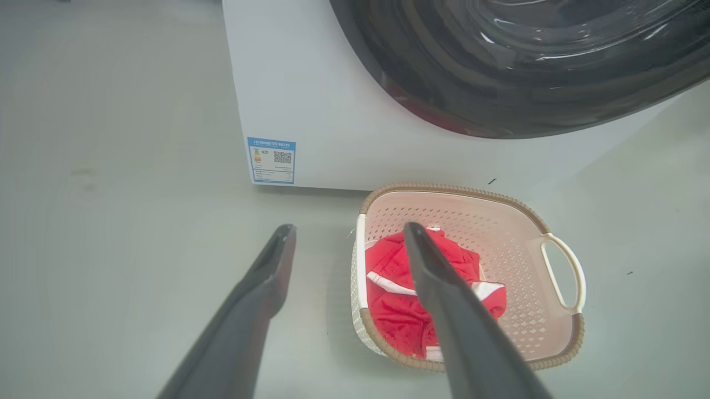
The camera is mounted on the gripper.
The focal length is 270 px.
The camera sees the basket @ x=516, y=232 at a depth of 45.3 centimetres.
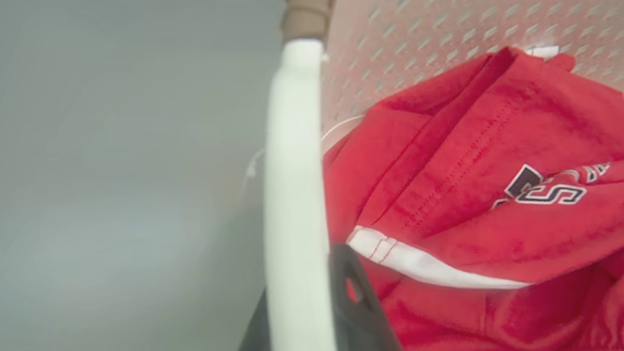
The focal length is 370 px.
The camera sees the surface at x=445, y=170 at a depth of 19.4 centimetres.
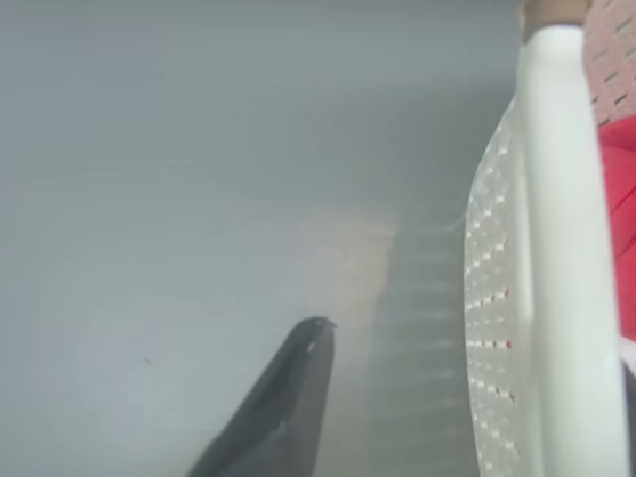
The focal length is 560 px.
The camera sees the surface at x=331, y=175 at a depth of 27.4 centimetres.
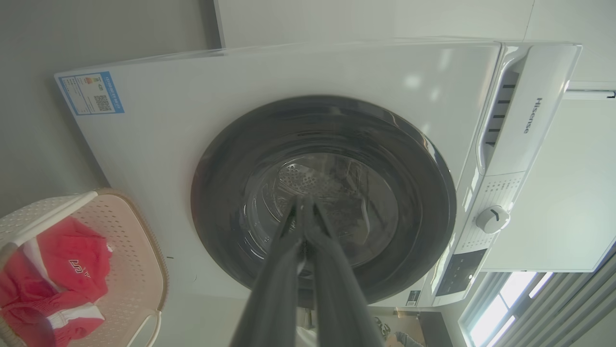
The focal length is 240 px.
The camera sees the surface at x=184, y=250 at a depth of 59.6 centimetres.
